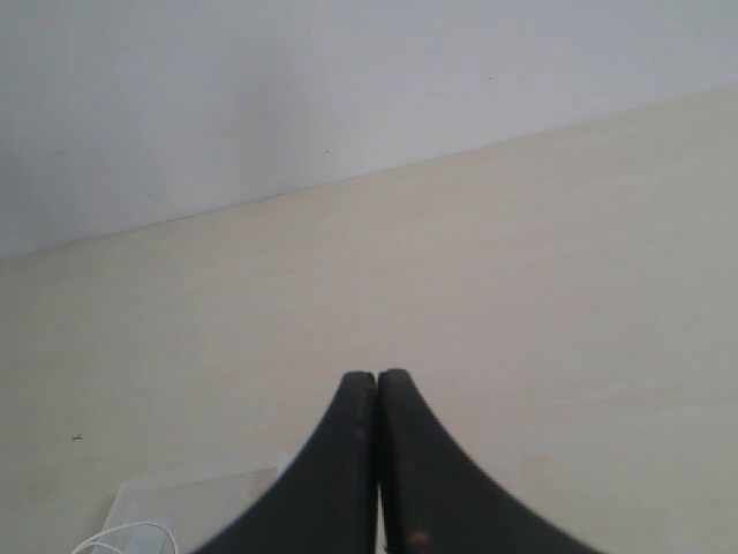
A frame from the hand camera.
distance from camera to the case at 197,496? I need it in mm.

361 millimetres.

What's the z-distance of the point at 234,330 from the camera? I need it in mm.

511 millimetres.

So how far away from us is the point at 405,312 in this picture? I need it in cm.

47 centimetres.

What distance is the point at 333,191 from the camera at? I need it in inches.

28 inches.

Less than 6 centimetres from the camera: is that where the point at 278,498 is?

No.

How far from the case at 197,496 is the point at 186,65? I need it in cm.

49 centimetres.

